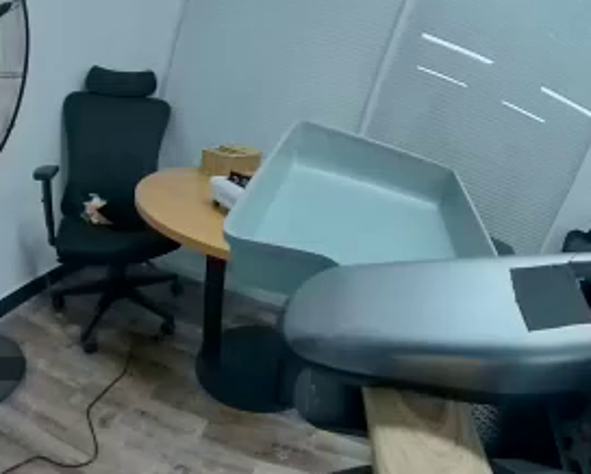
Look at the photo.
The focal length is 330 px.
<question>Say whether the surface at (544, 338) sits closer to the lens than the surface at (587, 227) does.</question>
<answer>yes</answer>
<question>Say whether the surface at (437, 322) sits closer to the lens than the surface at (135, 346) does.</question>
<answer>yes</answer>
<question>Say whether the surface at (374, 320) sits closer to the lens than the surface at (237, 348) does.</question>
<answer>yes</answer>
